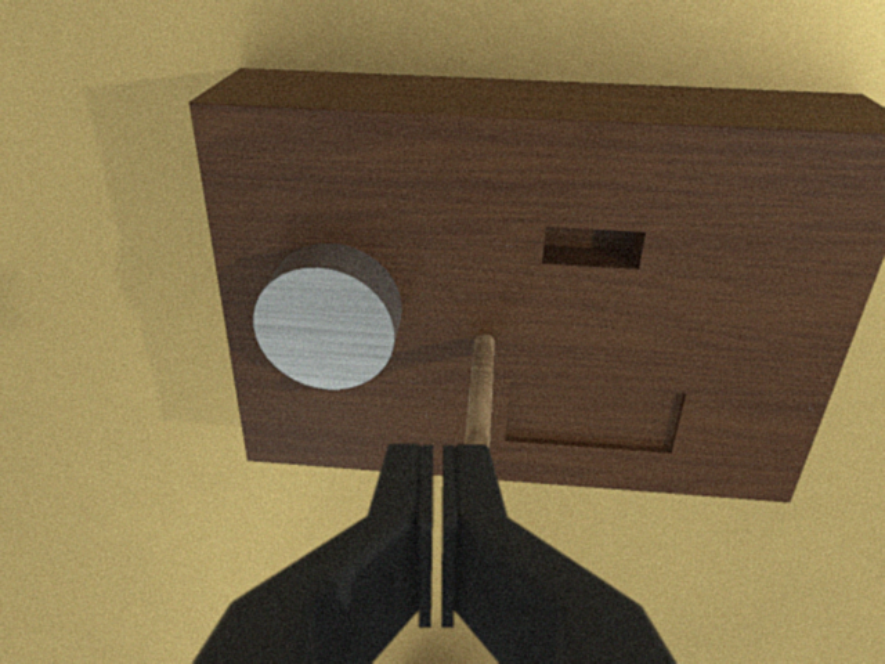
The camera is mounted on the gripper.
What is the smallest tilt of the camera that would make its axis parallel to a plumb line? 32°
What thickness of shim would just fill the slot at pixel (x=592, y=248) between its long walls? 1.3 centimetres
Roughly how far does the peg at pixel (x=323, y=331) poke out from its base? 1.7 centimetres
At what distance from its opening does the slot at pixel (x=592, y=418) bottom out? 0.3 centimetres
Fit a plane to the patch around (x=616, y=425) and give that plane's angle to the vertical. 90°
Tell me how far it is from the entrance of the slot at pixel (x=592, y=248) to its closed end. 1.4 centimetres
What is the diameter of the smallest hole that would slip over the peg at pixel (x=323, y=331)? 4.5 centimetres
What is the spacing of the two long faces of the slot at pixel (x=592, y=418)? 2.7 centimetres
